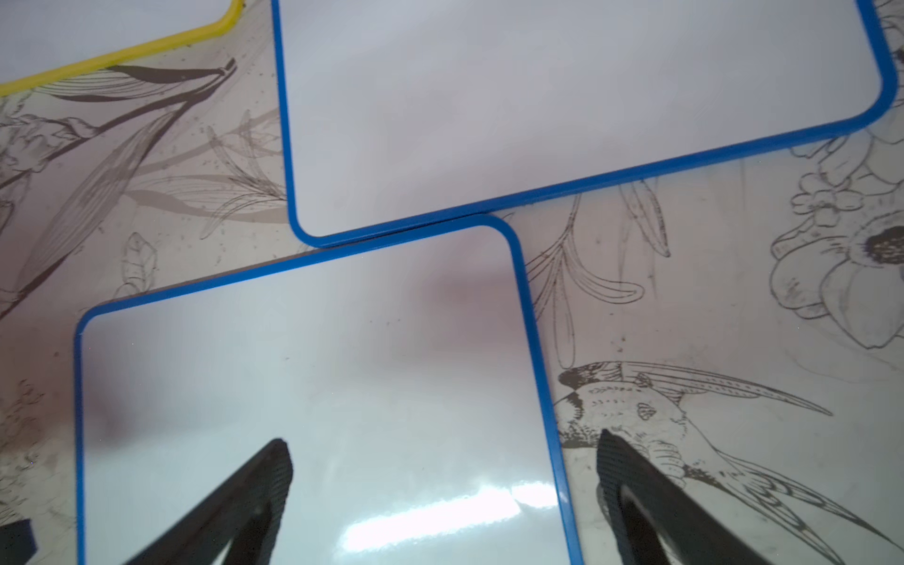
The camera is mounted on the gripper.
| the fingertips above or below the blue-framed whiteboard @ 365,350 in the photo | below |
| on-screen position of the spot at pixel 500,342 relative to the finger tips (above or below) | above |
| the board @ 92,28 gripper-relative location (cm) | left 27.8 / up 14.0 / forward 23.7 |
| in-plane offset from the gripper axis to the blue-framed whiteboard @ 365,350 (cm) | left 4.6 / down 2.6 |
